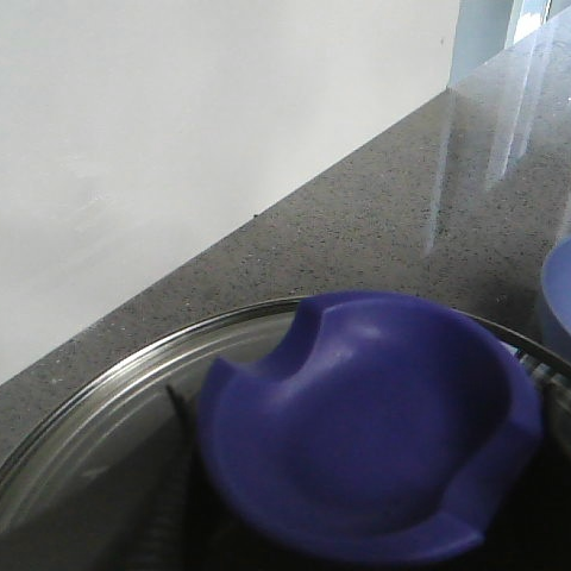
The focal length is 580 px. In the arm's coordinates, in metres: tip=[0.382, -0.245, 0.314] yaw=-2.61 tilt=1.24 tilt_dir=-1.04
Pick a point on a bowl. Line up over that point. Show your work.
Bowl: pixel (374, 443)
Where the gripper would land: (370, 428)
Gap right in the picture ~ 0.000 m
Gap up in the picture ~ -0.008 m
Picture right, in the arm's axes = (cos(yaw), sin(yaw)) = (cos(-2.61), sin(-2.61)) = (-0.862, -0.507)
Picture up, in the arm's axes = (-sin(yaw), cos(yaw)) = (0.507, -0.862)
Move = gap right * picture right + gap up * picture up = 0.000 * (-0.862, -0.507) + (-0.008) * (0.507, -0.862) = (-0.004, 0.007) m
Target = tip + move = (0.382, -0.245) + (-0.004, 0.007) = (0.378, -0.238) m
Length of the move = sqrt((-0.004)**2 + 0.007**2) = 0.008 m
Already lined up (within 0.02 m)? 0.008 < 0.02, so yes
